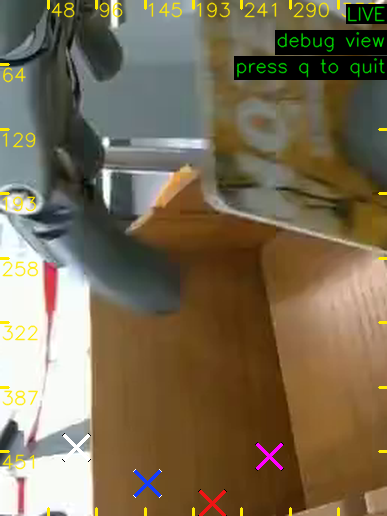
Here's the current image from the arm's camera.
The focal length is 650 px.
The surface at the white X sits 134.7 in from the camera.
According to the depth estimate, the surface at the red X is 7.8 in from the camera.
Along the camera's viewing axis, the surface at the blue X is 7.7 in out.
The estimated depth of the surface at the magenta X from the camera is 8.3 in.
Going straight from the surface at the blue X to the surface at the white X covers 133.0 in.
